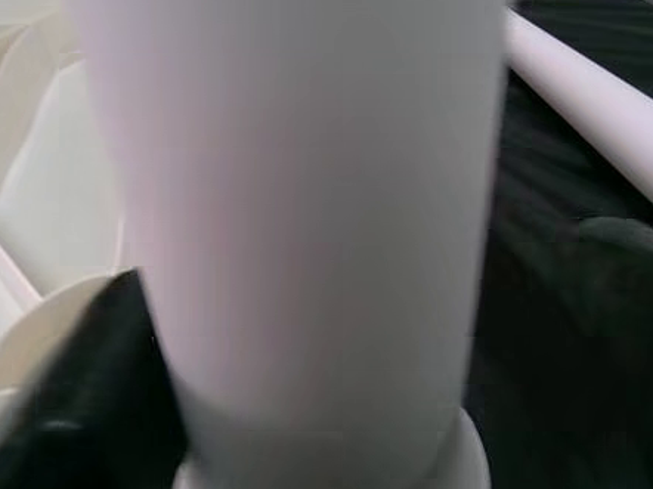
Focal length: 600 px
(1) What's the depth of the surface at (420, 40) in this frame in centimetres?
Solution: 4.6 centimetres
(2) Where along the depth axis is the surface at (148, 373), counting from the camera in centimetres?
Solution: 6.4 centimetres
(3) Depth estimate for the surface at (268, 374), please. [centimetres]
Solution: 5.7 centimetres
